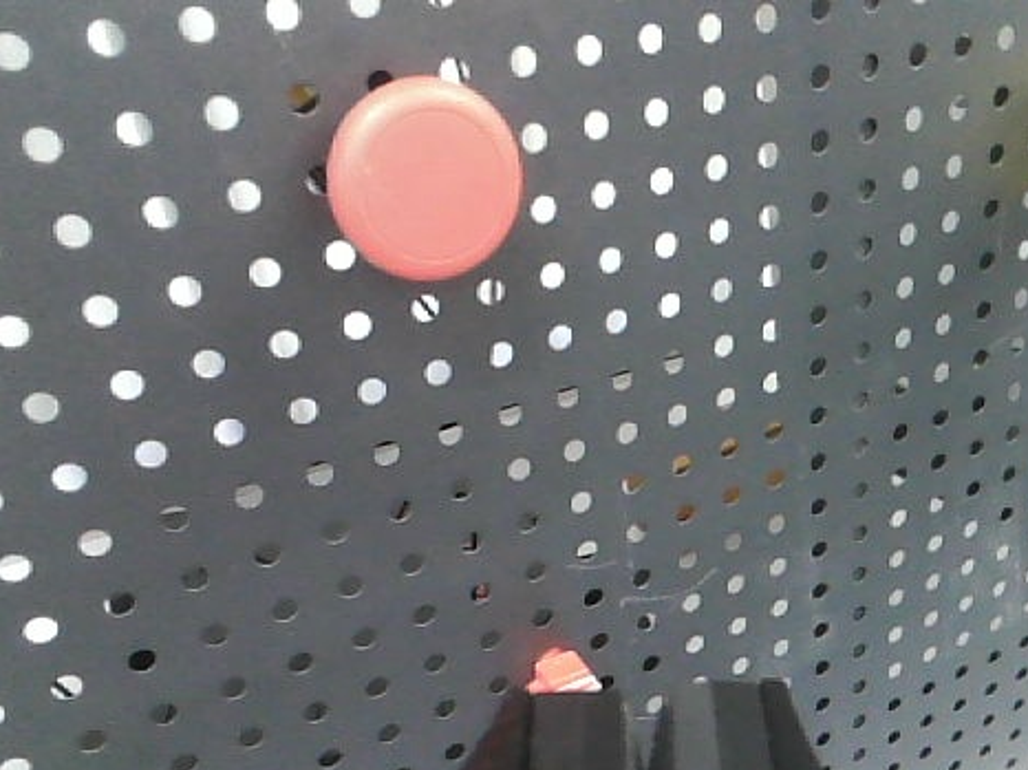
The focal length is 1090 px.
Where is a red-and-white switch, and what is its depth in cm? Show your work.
Position in the image: (561, 669)
Edge pixels: (532, 669), (592, 669)
Apparent size = 592 - 532 = 60 px
Real size ≈ 1.6 cm
Distance = focal length · real size / apparent size = 1090 · 1.6 / 60 = 29.1 cm
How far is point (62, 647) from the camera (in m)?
0.238
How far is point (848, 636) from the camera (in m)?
0.367
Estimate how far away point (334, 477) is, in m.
0.252
